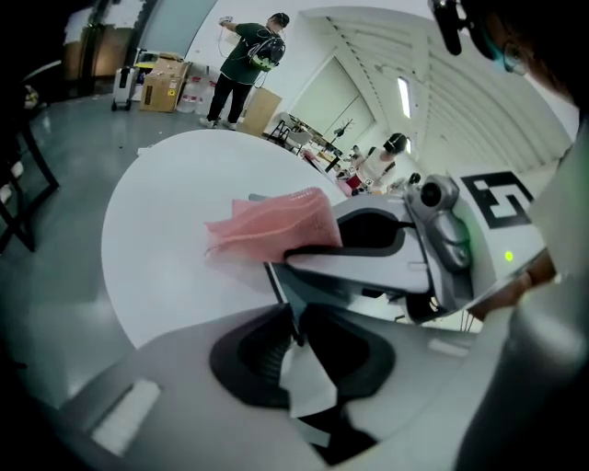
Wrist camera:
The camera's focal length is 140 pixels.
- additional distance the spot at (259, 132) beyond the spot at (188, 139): 278 cm
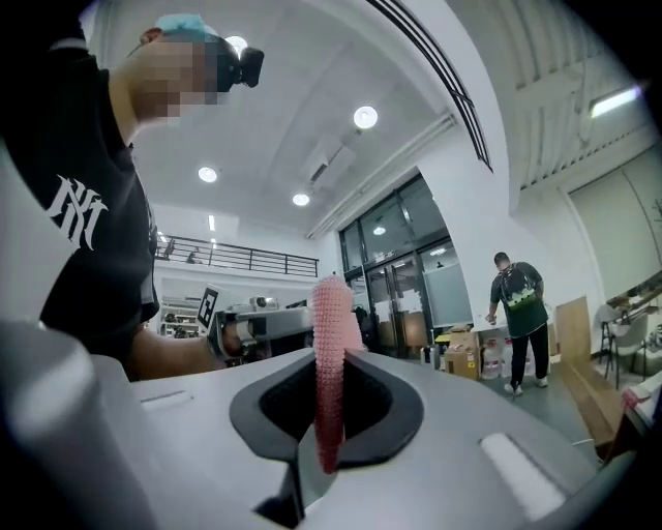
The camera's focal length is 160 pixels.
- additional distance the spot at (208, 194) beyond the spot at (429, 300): 128 cm
